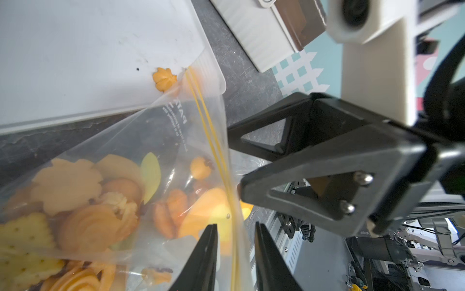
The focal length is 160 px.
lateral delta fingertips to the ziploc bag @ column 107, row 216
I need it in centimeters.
Roughly 10.9 centimeters to the left.
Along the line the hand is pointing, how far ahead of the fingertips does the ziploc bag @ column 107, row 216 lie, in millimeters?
34 millimeters in the pointing direction.
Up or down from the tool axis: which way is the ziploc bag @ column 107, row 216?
Move the gripper down.
